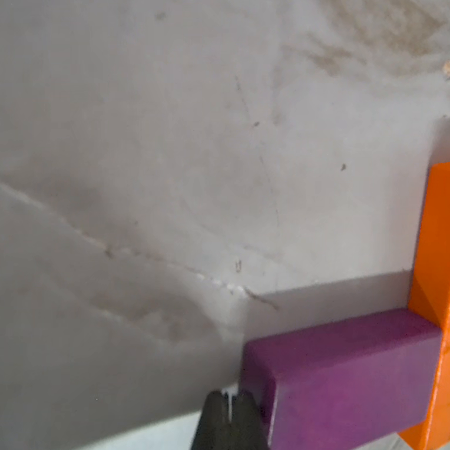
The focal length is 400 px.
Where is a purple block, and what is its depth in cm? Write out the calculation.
Pixel: (340, 380)
Edges: (326, 324), (373, 440)
Size in the image = sqrt((373 - 326)^2 + (440 - 324)^2) = 125 px
True size: about 3.2 cm
Distance = focal length * true size / size in the image = 400 * 3.2 / 125 = 10.2 cm
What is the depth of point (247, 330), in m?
0.096
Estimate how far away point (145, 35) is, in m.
0.068
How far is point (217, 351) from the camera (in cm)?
9.4
